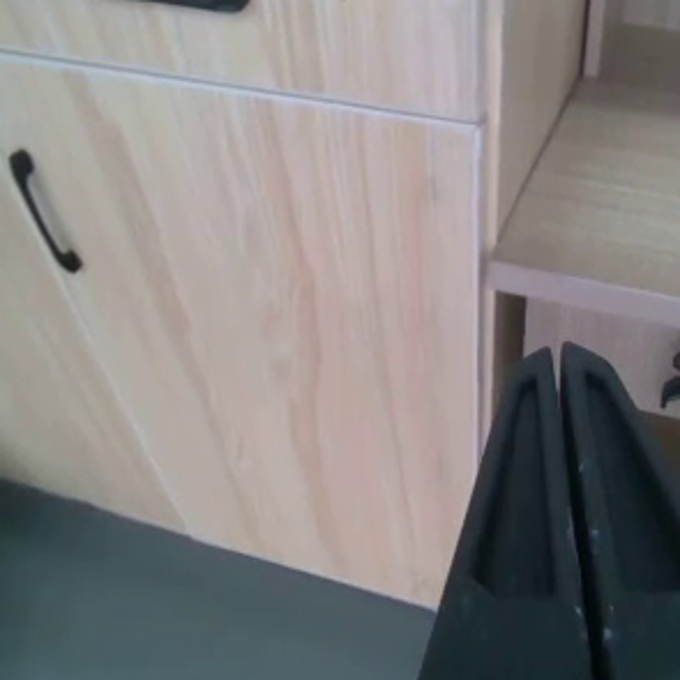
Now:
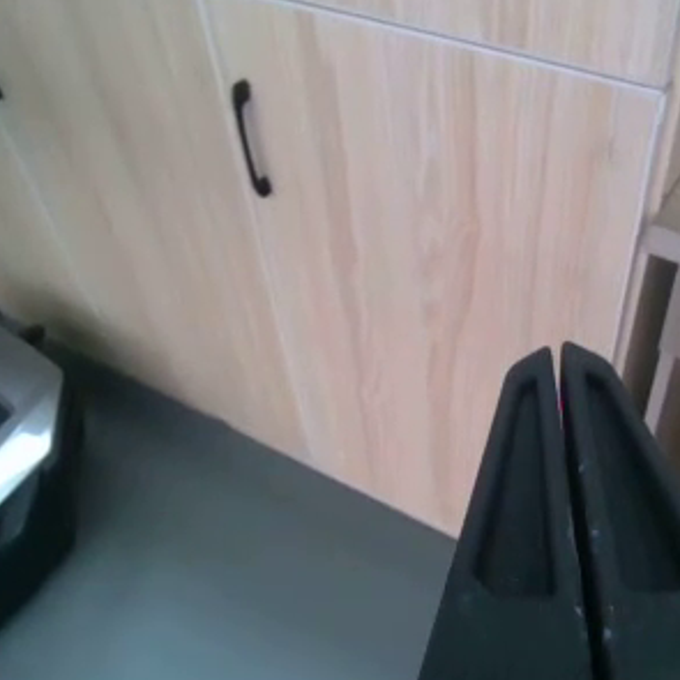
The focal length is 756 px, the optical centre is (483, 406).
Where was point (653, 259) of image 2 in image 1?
[500, 295]
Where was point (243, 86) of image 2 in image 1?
[22, 156]
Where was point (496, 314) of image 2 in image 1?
[349, 366]
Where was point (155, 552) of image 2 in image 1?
[26, 661]
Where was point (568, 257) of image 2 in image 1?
[411, 301]
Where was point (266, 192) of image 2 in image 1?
[74, 267]
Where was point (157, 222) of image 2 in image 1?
out of view
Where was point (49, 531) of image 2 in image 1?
out of view
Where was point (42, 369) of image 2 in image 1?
out of view
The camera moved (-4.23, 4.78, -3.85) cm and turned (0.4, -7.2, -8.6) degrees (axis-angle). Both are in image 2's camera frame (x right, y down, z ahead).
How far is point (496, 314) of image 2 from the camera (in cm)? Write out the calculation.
In image 1: (349, 366)
Lens distortion: small
With the camera's turn undone = (349, 366) rotated by (-0.4, 7.2, 8.6) degrees = (452, 360)
Disparity in y = 360 - 314 = 46 px
Pixels from centre = 360 - 406 = -46 px
Depth = (focal length × move down - pixels from centre × move ahead) / disparity = (756 × 4.78 - (-46) × (-3.85)) / 46 = (3613.68 - 177.1) / 46 = 3436.58 / 46 = 74.7 cm
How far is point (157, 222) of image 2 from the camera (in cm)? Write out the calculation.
In image 1: out of view, so can't triangulate
Depth ≈ 89.8 cm
